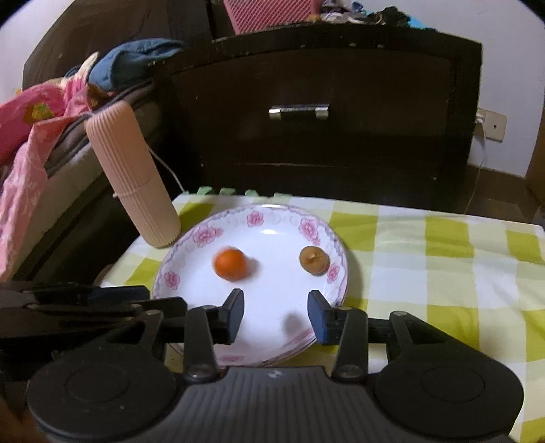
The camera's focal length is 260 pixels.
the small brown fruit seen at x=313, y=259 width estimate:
3.0 cm
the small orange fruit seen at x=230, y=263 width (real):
3.3 cm
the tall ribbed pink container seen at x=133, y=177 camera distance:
24.4 cm
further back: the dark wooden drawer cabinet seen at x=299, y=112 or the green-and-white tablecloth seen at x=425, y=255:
the dark wooden drawer cabinet
